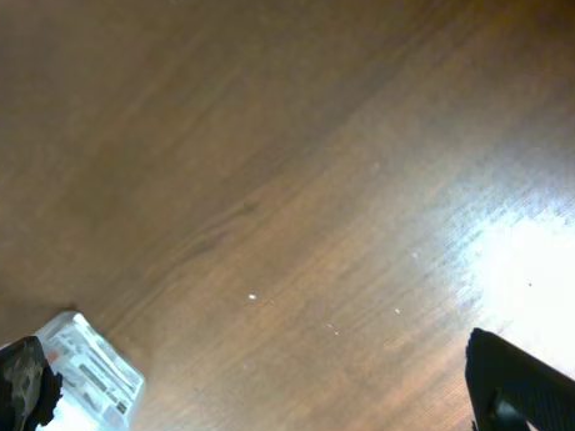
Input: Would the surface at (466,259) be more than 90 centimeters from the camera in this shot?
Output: no
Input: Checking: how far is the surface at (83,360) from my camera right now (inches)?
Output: approx. 13.3 inches
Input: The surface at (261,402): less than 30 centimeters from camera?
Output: no
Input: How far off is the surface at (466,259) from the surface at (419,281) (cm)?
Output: approx. 4.5 centimeters
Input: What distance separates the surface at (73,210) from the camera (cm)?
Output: approx. 35.4 centimeters
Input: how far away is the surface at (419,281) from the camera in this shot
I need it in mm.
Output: approx. 381 millimeters
